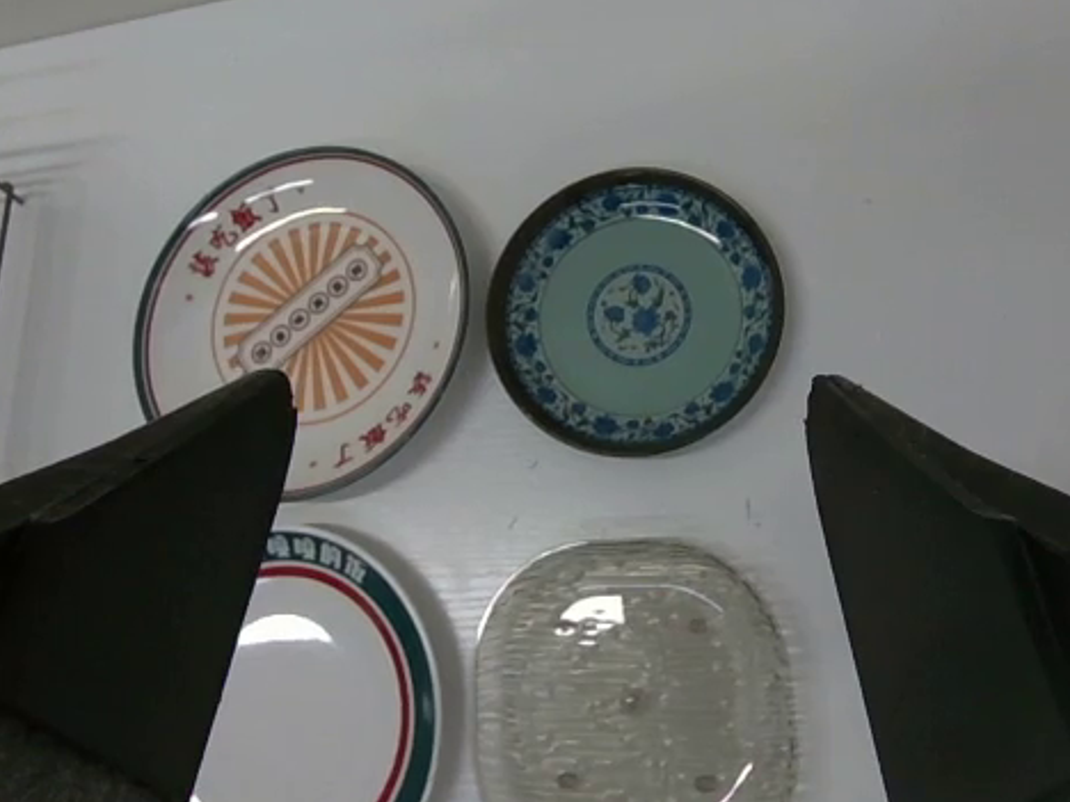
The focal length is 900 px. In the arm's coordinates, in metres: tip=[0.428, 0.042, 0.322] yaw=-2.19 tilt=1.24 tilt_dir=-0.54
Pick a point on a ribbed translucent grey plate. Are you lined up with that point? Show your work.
Ribbed translucent grey plate: pixel (634, 709)
Spot straight below the gripper: (718, 540)
Offset right in the image ≈ -0.043 m
Offset up in the image ≈ -0.075 m
Image right, in the arm's axes = (cos(yaw), sin(yaw)) = (cos(-2.19), sin(-2.19)) = (-0.580, -0.814)
Image up, in the arm's axes = (-sin(yaw), cos(yaw)) = (0.814, -0.580)
Move = offset right × image right + offset up × image up = -0.043 × (-0.580, -0.814) + (-0.075) × (0.814, -0.580) = (-0.036, 0.079) m
Target = tip + move = (0.428, 0.042) + (-0.036, 0.079) = (0.392, 0.121) m
Distance to move = √((-0.036)² + 0.079²) = 0.087 m
Lined up (within 0.02 m)? 0.087 ≥ 0.02, so no
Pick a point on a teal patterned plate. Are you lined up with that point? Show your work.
Teal patterned plate: pixel (639, 286)
Spot straight below the gripper: (718, 540)
Offset right in the image ≈ -0.035 m
Offset up in the image ≈ 0.127 m
Image right, in the arm's axes = (cos(yaw), sin(yaw)) = (cos(-2.19), sin(-2.19)) = (-0.580, -0.814)
Image up, in the arm's axes = (-sin(yaw), cos(yaw)) = (0.814, -0.580)
Move = offset right × image right + offset up × image up = -0.035 × (-0.580, -0.814) + 0.127 × (0.814, -0.580) = (0.124, -0.045) m
Target = tip + move = (0.428, 0.042) + (0.124, -0.045) = (0.552, -0.003) m
Distance to move = √(0.124² + (-0.045)²) = 0.132 m
Lined up (within 0.02 m)? 0.132 ≥ 0.02, so no
